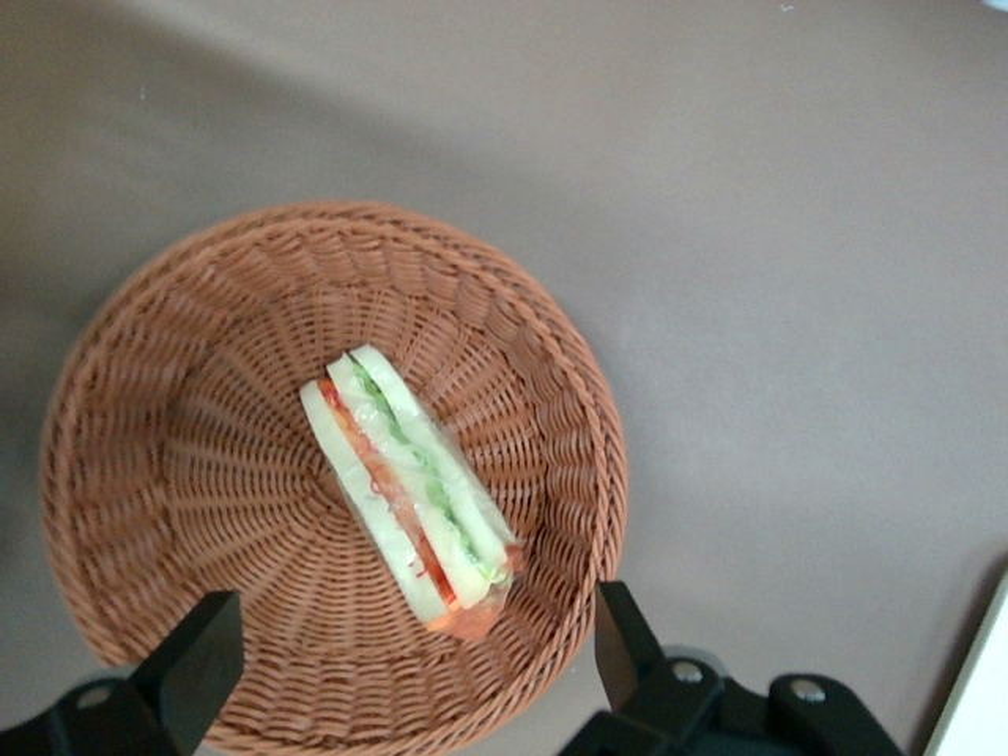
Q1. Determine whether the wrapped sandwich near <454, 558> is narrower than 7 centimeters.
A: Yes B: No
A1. A

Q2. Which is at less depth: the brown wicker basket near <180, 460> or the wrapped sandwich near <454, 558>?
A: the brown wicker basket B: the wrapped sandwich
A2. B

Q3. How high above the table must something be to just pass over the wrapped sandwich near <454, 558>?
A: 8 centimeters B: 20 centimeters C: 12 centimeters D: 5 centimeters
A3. C

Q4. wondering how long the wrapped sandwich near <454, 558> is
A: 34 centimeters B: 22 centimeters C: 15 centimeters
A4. C

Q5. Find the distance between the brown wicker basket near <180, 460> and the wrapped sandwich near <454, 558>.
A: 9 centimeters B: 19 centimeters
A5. B

